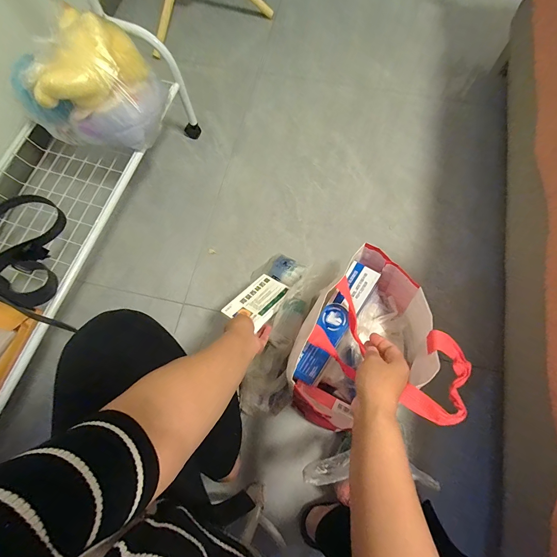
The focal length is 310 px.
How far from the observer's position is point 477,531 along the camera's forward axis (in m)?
0.59

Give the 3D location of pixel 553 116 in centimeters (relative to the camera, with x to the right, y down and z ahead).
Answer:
(52.0, -30.5, 60.8)

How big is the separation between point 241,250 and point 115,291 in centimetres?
35.6

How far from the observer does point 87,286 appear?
2.710 ft

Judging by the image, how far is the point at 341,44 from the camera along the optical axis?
1.34m

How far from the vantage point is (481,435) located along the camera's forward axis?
2.224 ft

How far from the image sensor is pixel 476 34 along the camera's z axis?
1.14 m

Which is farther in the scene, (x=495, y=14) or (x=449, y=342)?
(x=495, y=14)

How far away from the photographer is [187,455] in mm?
324

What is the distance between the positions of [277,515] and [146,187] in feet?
2.96

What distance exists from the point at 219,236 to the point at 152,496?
66.5 cm

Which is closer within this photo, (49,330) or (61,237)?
(49,330)

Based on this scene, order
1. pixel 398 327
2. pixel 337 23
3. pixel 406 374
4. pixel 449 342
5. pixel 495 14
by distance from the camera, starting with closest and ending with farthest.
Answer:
pixel 406 374 → pixel 449 342 → pixel 398 327 → pixel 495 14 → pixel 337 23

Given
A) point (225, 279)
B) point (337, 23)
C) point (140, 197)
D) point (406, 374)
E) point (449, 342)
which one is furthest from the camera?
point (337, 23)

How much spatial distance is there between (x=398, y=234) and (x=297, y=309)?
16.58 inches

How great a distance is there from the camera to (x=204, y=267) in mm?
833

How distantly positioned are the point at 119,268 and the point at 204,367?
1.962ft

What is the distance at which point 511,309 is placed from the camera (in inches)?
26.74

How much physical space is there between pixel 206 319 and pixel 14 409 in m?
0.40

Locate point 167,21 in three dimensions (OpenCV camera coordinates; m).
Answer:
(-0.361, -0.835, 1.061)

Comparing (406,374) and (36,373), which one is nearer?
(406,374)

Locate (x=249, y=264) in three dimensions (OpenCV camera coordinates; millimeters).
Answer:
(-76, -34, 832)

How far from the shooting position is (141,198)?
36.22 inches
